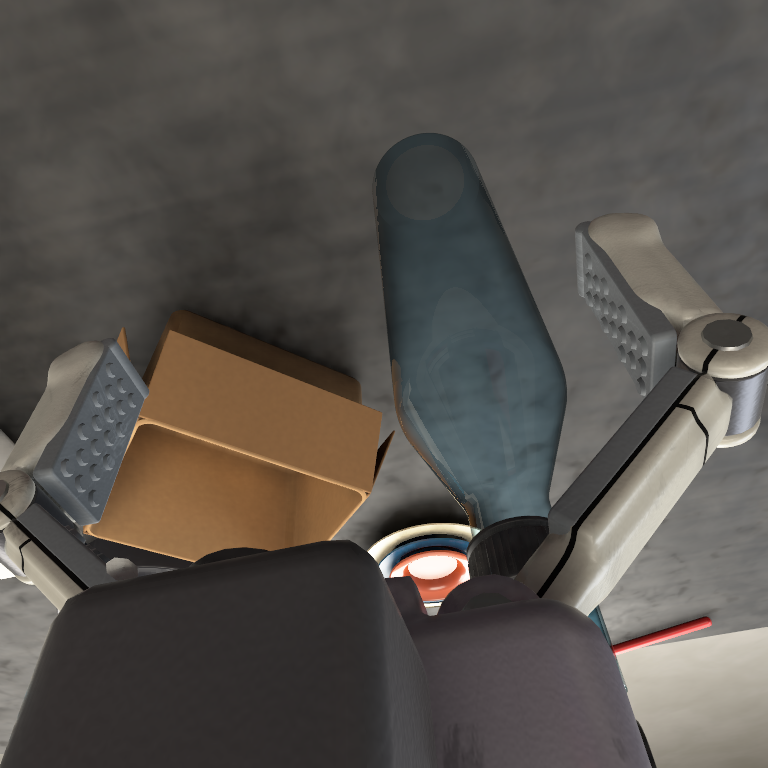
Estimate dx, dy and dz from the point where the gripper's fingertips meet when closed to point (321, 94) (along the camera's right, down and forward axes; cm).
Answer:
(-2.9, -15.7, 24.7)

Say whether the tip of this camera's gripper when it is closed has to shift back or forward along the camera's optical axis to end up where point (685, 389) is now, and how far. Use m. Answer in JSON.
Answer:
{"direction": "back", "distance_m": 0.046}

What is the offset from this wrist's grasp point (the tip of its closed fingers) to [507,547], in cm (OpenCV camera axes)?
(4.4, 6.3, 5.9)

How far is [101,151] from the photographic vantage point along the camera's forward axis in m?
0.390

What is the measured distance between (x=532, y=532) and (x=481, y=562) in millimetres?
18

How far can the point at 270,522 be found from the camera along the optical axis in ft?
1.753

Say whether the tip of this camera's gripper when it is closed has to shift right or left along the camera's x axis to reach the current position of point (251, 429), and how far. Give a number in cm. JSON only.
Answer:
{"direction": "left", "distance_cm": 7.8}

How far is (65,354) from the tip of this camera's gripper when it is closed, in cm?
5.7

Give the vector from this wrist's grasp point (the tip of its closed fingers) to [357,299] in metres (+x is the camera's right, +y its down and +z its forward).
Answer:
(-0.012, -0.048, 0.343)

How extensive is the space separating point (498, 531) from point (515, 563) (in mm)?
14

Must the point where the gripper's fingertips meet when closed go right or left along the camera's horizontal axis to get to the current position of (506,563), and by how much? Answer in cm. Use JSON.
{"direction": "right", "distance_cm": 4.3}

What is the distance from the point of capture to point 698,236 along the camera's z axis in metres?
0.453

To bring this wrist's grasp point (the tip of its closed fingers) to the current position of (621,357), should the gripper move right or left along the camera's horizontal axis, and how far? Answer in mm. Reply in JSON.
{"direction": "right", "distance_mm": 48}

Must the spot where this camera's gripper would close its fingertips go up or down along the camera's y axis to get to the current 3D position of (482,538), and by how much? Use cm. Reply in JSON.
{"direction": "down", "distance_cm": 6.3}

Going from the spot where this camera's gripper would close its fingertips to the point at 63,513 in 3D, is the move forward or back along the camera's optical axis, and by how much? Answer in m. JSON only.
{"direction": "back", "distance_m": 0.020}

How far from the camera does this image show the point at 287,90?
37.3 cm

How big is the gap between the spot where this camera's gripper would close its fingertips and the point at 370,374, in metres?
0.392

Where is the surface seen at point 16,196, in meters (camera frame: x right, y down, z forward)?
(-0.235, -0.120, 0.405)

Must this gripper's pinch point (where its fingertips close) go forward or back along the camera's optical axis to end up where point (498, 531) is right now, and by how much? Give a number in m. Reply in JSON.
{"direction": "forward", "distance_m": 0.067}

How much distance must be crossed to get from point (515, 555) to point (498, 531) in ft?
0.039
